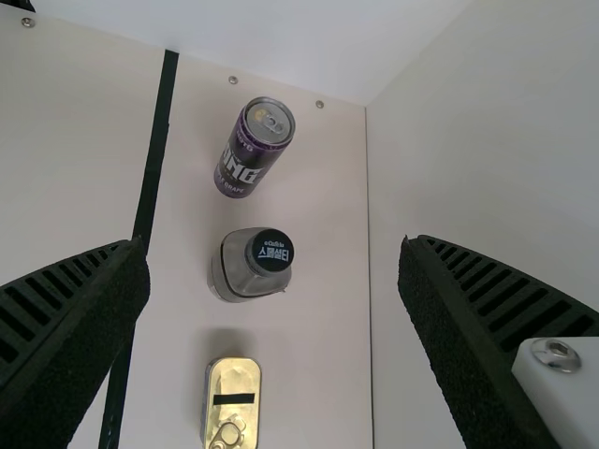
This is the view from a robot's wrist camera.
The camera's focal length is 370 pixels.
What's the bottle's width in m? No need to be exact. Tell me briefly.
It measures about 0.07 m.
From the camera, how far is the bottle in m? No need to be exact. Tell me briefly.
It's 0.31 m away.
